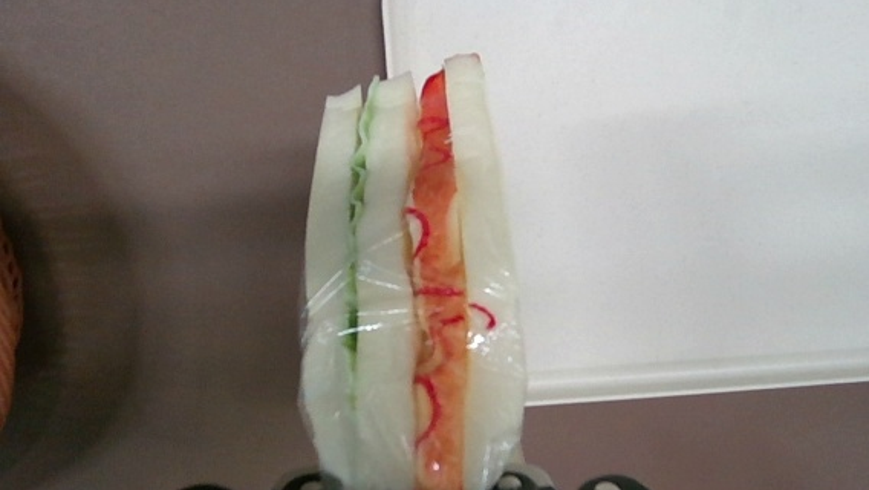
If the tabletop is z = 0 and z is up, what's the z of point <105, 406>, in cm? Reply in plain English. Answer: It's 0.0cm up.
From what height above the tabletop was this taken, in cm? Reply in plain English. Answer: The camera is at 33.8cm.
